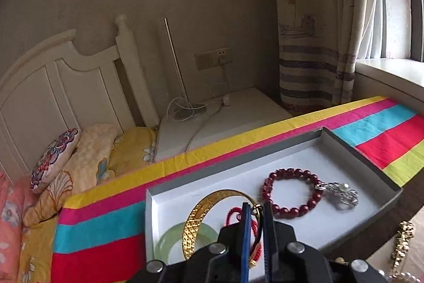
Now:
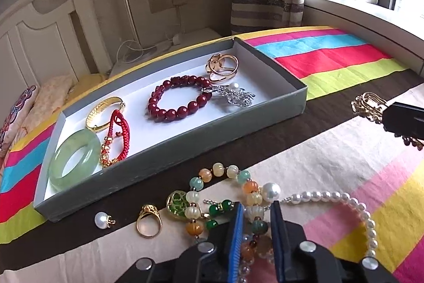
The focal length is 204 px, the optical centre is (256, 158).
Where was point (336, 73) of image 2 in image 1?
[405, 158]
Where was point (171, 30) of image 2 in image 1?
[218, 89]
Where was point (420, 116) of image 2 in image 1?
moved
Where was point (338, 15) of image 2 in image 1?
[385, 82]
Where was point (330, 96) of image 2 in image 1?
[407, 186]
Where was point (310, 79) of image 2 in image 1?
[389, 169]
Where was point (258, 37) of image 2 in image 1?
[330, 118]
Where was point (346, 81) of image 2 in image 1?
[414, 166]
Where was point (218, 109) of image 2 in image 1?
[331, 205]
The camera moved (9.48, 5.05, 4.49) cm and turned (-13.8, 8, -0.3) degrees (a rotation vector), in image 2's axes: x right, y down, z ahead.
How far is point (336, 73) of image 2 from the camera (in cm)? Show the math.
Match in image 1: (405, 158)
Lens distortion: too large to triangulate
Estimated depth ≈ 25.1 cm
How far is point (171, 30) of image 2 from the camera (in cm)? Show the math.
Match in image 1: (218, 89)
Lens distortion: too large to triangulate
Estimated depth ≈ 78.2 cm
